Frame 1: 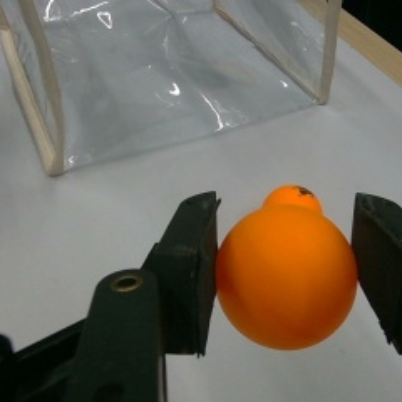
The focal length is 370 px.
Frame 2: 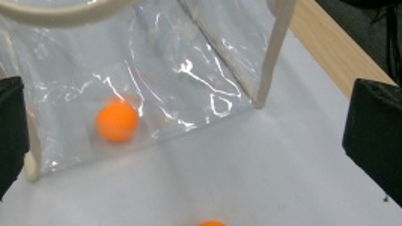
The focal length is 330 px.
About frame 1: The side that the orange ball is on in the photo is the right.
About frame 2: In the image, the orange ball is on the left.
